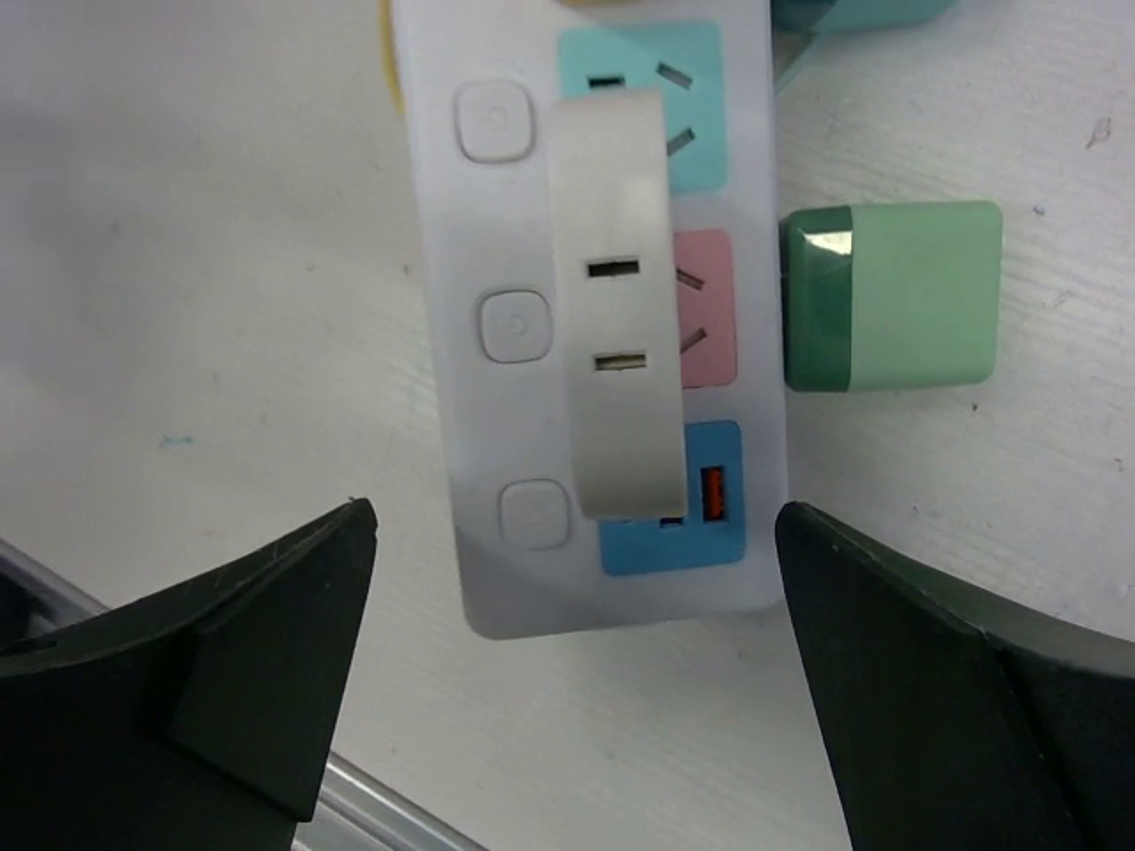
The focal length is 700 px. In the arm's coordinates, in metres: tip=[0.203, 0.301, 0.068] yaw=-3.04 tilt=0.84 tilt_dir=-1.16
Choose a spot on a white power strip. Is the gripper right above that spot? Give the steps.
White power strip: at (486, 66)
Spot straight below the gripper: (586, 514)
Gap right in the picture ≈ -0.016 m
Gap up in the picture ≈ 0.093 m
Picture right, in the arm's axes = (cos(yaw), sin(yaw)) = (cos(-3.04), sin(-3.04)) = (-0.995, -0.101)
Picture up, in the arm's axes = (-sin(yaw), cos(yaw)) = (0.101, -0.995)
Move = gap right × picture right + gap up × picture up = -0.016 × (-0.995, -0.101) + 0.093 × (0.101, -0.995) = (0.025, -0.091) m
New position = tip + move = (0.203, 0.301) + (0.025, -0.091) = (0.228, 0.210) m
Distance to move = √(0.025² + (-0.091)²) = 0.094 m
Lined up (within 0.02 m)? 0.094 ≥ 0.02, so no
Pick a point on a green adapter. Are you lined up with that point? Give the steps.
Green adapter: at (892, 284)
Spot straight below the gripper: (586, 514)
Gap right in the picture ≈ 0.063 m
Gap up in the picture ≈ 0.051 m
Picture right, in the arm's axes = (cos(yaw), sin(yaw)) = (cos(-3.04), sin(-3.04)) = (-0.995, -0.101)
Picture up, in the arm's axes = (-sin(yaw), cos(yaw)) = (0.101, -0.995)
Move = gap right × picture right + gap up × picture up = 0.063 × (-0.995, -0.101) + 0.051 × (0.101, -0.995) = (-0.058, -0.057) m
New position = tip + move = (0.203, 0.301) + (-0.058, -0.057) = (0.145, 0.244) m
Distance to move = √((-0.058)² + (-0.057)²) = 0.081 m
Lined up (within 0.02 m)? 0.081 ≥ 0.02, so no
